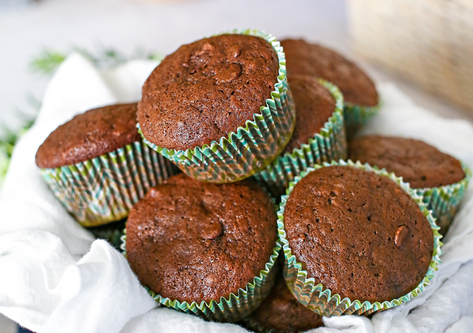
teleop here, will the chocolate muffin at [358, 234] fit between the pads at 0.1 m open? Return a boolean.
True
The teal patterned baking cup at [323, 294] to the chocolate muffin at [358, 234], how far? In meters, please. Digits only.
0.029
The teal patterned baking cup at [323, 294] — how wide is it in reality? In meters, please. Digits only.
0.068
How much distance separates the camera from the stack of muffins? In meters, please. Digits only.
0.295
Could you estimate how far the teal patterned baking cup at [323, 294] is from the camera? In meters, please. Digits only.
0.267
